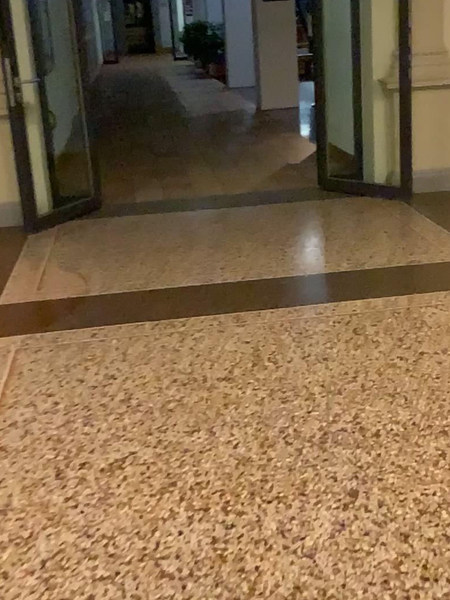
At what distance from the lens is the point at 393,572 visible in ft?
7.88

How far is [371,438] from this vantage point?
3.13 meters

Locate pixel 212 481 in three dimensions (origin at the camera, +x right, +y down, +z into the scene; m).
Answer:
(-0.04, 0.57, 2.93)

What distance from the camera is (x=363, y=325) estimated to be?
417cm

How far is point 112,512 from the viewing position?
9.18 ft

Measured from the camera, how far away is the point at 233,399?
352 centimetres

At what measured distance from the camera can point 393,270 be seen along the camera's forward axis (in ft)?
16.1

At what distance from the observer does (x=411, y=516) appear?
2.65 metres

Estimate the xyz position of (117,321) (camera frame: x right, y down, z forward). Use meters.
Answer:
(-0.51, 0.10, 4.45)

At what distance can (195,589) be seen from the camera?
2408mm

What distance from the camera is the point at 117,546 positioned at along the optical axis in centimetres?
262
